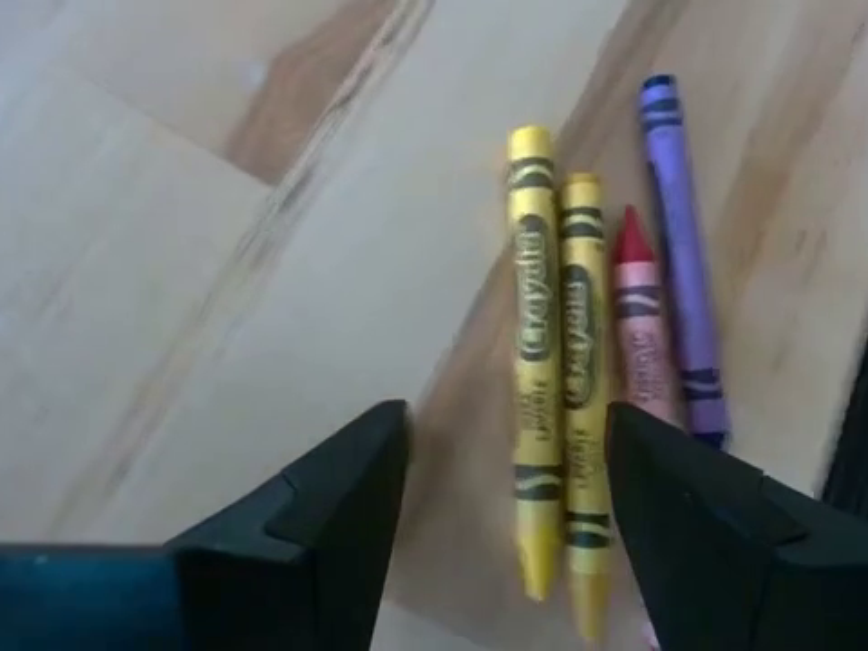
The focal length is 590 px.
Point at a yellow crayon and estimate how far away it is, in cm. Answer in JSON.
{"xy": [537, 469], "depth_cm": 10.7}
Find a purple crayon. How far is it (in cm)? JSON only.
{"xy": [662, 125], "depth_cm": 13.0}
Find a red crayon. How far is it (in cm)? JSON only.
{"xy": [642, 331], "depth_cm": 11.9}
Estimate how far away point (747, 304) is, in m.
0.137
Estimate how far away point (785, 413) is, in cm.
13.6
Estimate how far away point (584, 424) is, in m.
0.110
